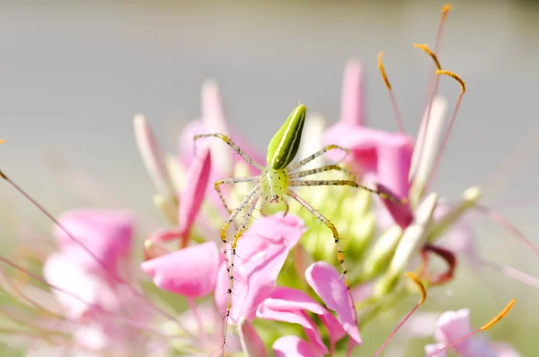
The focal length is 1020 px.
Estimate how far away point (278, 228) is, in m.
0.158
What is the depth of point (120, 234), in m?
0.187
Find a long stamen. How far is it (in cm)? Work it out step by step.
Position in the image: (433, 79)
Endpoints: (413, 176), (446, 4)
Size in the image = √((446 - 413)² + (176 - 4)²) = 175 px
Physical size ≈ 3.1 cm
Distance from the camera = focal length × physical size / size in the image = 1020 × 3.1 / 175 = 18.1 cm
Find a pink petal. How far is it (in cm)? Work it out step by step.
Position in the image: (258, 263)
Endpoints: (231, 315), (288, 214)
Size in the image = √((288 - 231)² + (315 - 214)²) = 116 px
Physical size ≈ 1.8 cm
Distance from the camera = focal length × physical size / size in the image = 1020 × 1.8 / 116 = 15.8 cm
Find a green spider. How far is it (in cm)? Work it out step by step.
Position in the image: (278, 187)
Endpoints: (223, 352), (305, 107)
Size in the image = √((305 - 223)² + (352 - 107)²) = 258 px
Physical size ≈ 4.5 cm
Distance from the camera = focal length × physical size / size in the image = 1020 × 4.5 / 258 = 17.8 cm
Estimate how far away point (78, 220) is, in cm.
18.6
